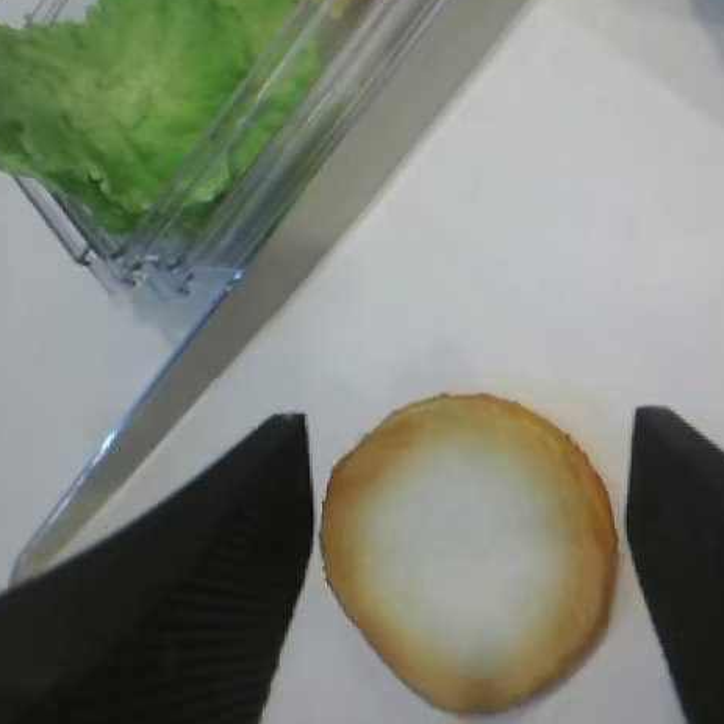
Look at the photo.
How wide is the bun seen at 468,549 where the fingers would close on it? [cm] 9.4cm.
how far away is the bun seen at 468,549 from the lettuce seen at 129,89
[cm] 18.9cm.
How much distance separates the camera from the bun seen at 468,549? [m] 0.243m.
